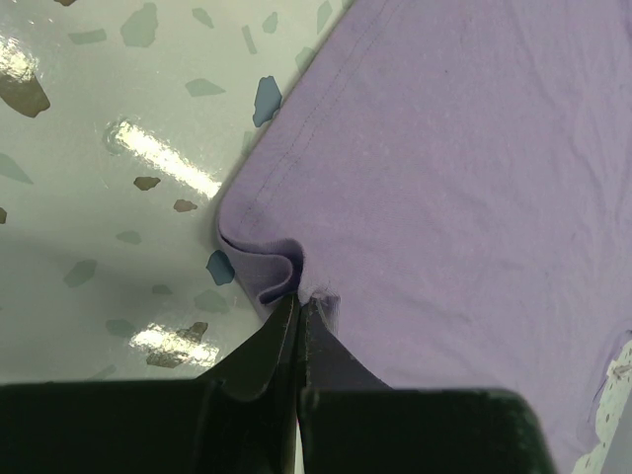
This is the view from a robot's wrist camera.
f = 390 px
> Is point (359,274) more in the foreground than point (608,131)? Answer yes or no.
yes
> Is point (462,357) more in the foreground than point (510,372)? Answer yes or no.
yes
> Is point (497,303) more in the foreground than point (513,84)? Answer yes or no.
no
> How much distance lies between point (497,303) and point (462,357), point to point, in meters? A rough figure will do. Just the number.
0.06
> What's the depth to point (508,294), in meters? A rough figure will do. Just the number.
0.33
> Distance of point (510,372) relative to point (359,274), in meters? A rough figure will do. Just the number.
0.24
